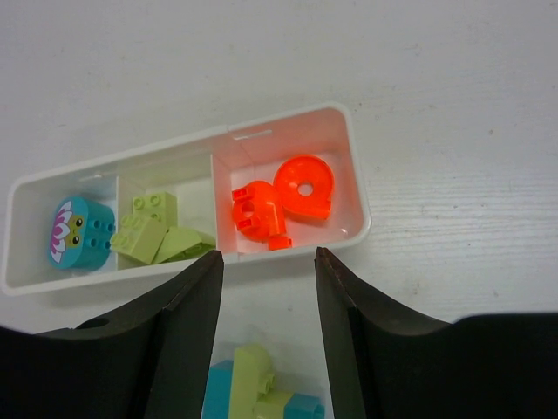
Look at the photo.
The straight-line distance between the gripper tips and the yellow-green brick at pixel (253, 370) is 0.122 meters.
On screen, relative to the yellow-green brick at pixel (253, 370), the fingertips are higher.
